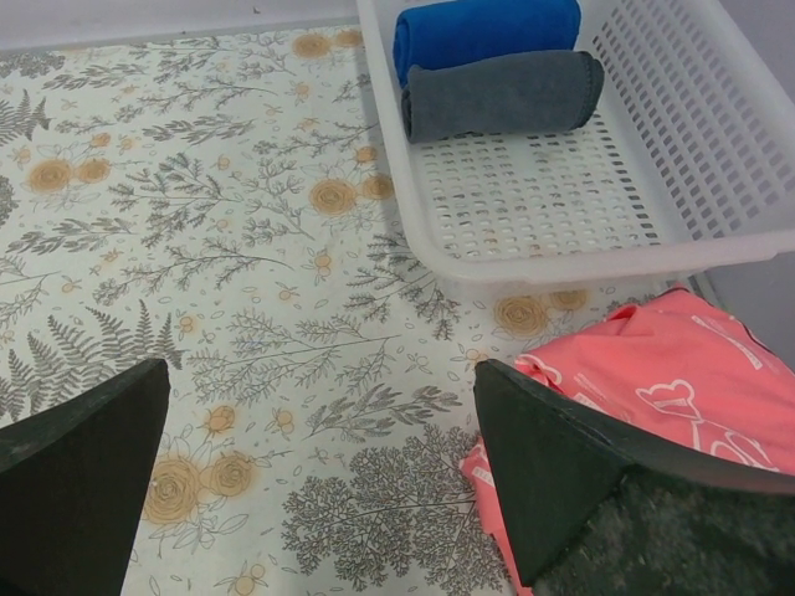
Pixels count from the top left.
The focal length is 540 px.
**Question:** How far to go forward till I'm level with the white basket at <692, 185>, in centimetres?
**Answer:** Something like 25.0cm.

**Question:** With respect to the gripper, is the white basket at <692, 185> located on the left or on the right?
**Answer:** Looks like right.

